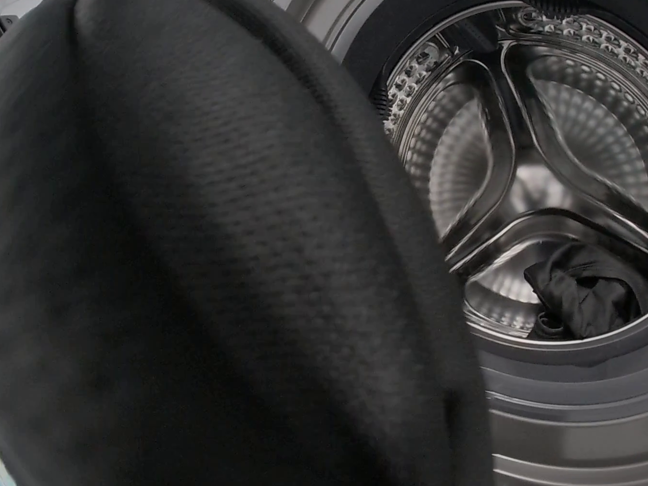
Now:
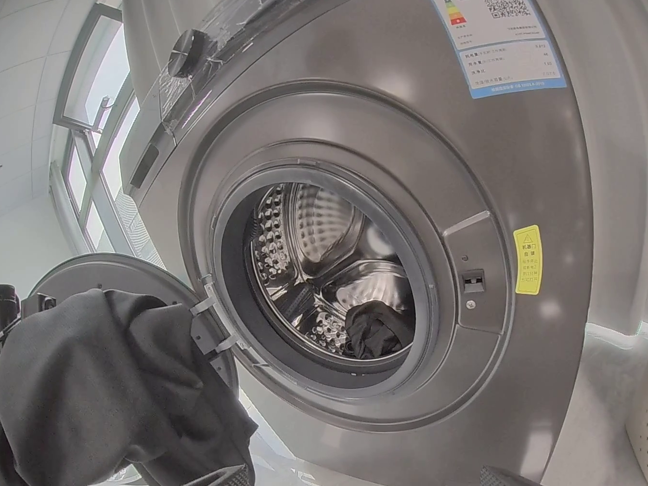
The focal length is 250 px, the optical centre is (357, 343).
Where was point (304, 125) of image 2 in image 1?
out of view
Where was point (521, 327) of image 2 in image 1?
out of view
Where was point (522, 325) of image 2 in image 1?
out of view
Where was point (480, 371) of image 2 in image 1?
out of view
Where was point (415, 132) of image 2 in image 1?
out of view
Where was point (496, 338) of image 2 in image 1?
out of view
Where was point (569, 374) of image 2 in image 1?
out of view
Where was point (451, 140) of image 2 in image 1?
out of view
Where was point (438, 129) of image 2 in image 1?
out of view
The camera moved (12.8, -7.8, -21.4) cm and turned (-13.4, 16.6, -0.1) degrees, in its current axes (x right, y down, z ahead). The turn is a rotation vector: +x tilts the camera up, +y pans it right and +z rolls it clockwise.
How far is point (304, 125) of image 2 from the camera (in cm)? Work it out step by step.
Match in image 1: out of view, so can't triangulate
Depth ≈ 17.1 cm
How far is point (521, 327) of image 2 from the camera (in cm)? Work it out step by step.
Match in image 1: out of view, so can't triangulate
Depth ≈ 19.5 cm
